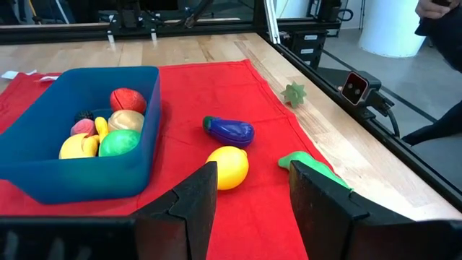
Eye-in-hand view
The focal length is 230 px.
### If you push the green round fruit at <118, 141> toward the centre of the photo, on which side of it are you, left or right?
left

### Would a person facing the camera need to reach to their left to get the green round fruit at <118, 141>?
no

